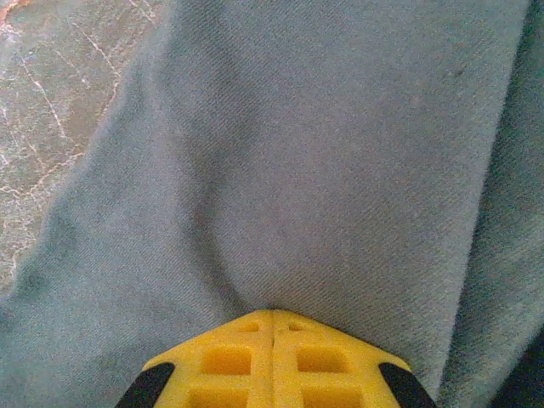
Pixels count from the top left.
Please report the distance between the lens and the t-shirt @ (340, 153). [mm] Approximately 82 mm.
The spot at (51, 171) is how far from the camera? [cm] 11.6 cm, roughly.
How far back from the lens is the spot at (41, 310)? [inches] It's about 5.0 in away.
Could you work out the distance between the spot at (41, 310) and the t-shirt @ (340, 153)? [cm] Best guess: 12.9 cm.
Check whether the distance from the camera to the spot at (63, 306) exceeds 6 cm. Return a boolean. true
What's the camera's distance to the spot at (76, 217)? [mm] Roughly 115 mm.
